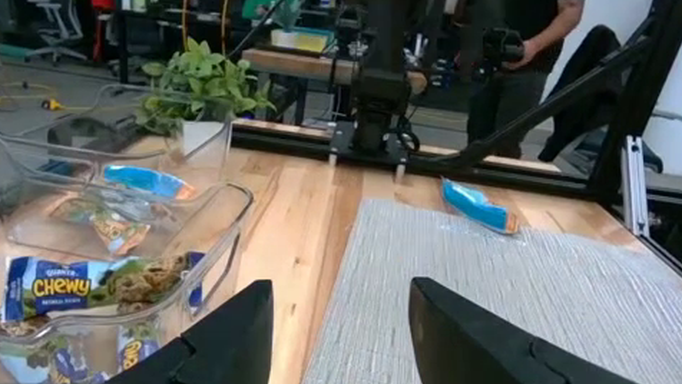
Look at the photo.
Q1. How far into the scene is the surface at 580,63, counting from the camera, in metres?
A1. 2.913 m

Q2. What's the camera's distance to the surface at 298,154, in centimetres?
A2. 77.6 cm

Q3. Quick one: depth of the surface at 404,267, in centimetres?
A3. 47.3 cm

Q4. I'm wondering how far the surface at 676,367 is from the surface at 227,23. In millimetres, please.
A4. 4758 mm

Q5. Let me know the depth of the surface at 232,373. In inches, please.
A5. 2.6 in

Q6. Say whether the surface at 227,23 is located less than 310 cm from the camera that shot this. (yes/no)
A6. no

